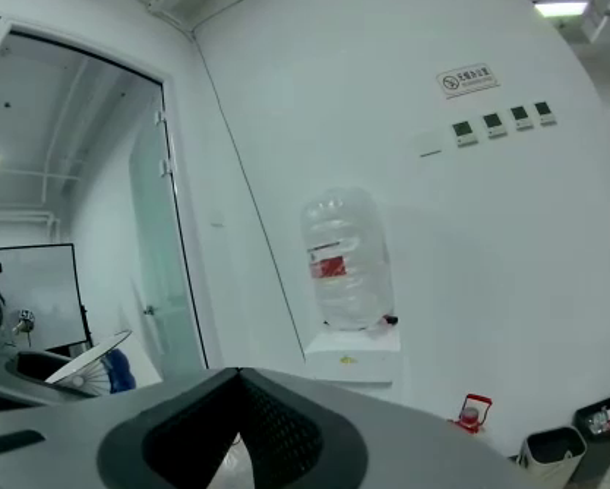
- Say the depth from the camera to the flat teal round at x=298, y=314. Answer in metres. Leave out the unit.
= Can't see any flat teal round.
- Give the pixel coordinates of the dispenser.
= x=350, y=347
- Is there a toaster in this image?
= No.
